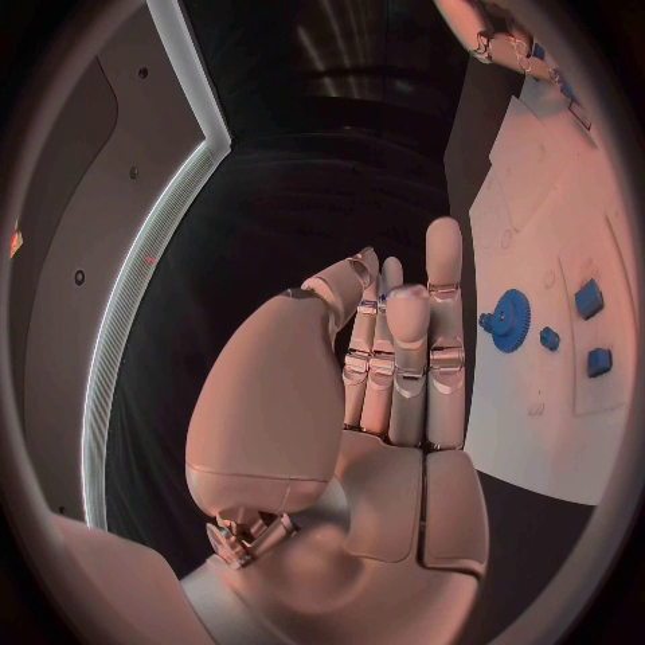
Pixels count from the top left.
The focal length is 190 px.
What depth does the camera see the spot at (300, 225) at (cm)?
74.9

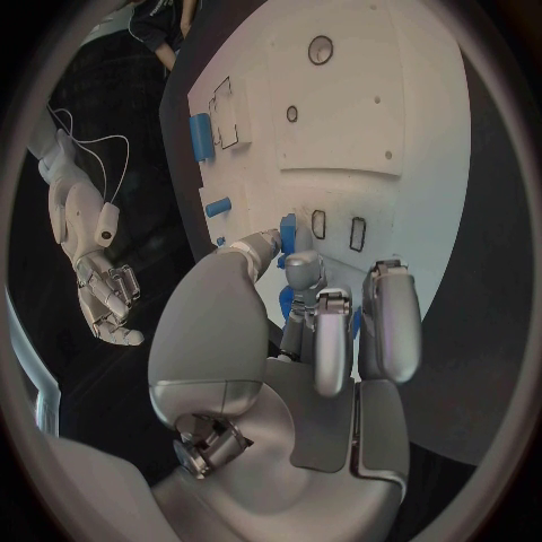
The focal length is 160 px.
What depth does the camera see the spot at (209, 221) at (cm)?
28.6

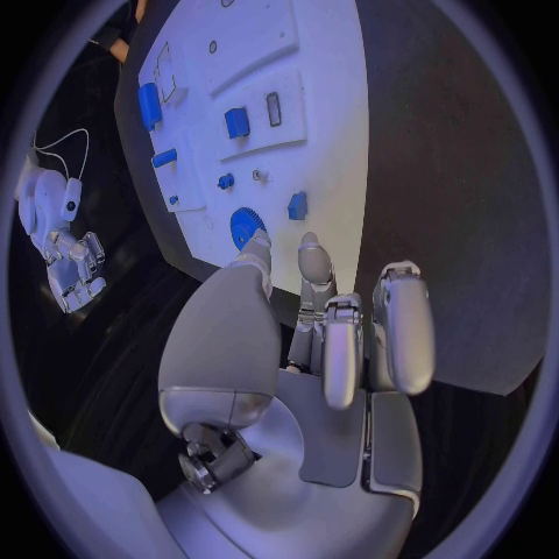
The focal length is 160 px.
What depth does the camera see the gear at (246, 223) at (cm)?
19.2

